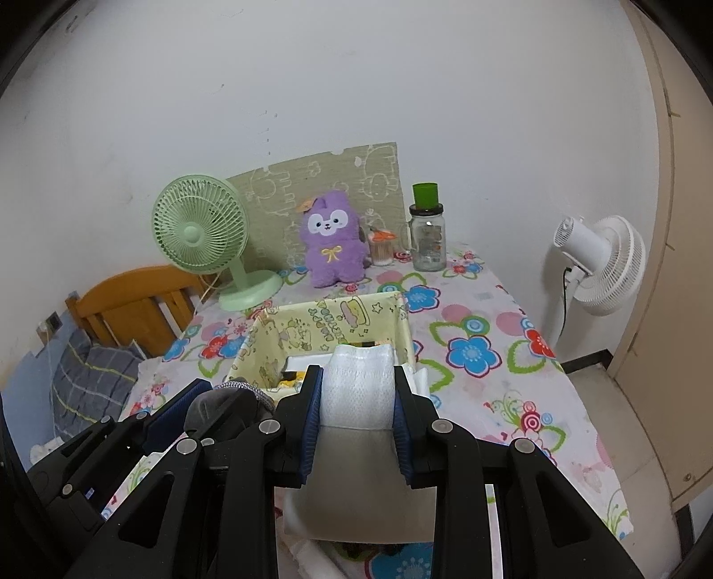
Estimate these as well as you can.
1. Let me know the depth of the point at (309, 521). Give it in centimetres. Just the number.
8.0
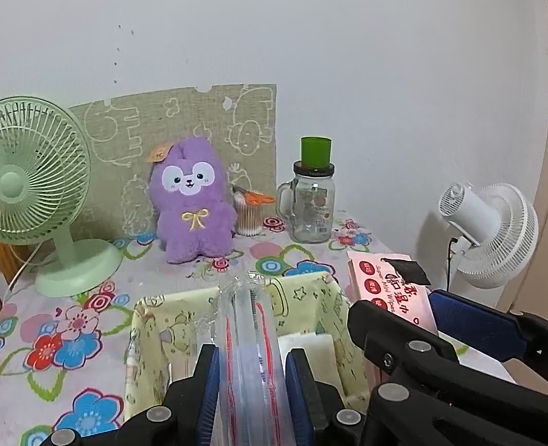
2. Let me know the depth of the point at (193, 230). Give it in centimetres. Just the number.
50.0
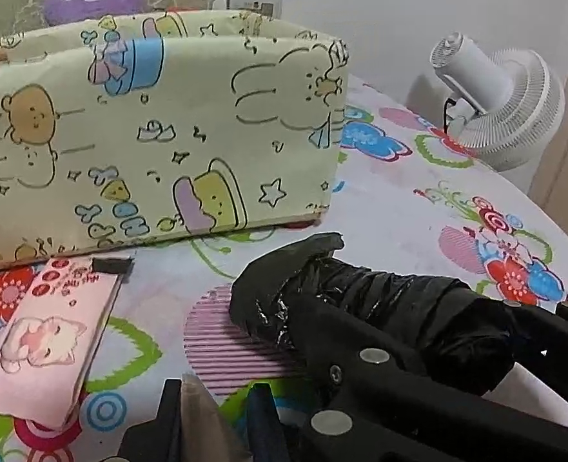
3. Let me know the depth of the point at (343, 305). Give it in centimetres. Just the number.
12.4
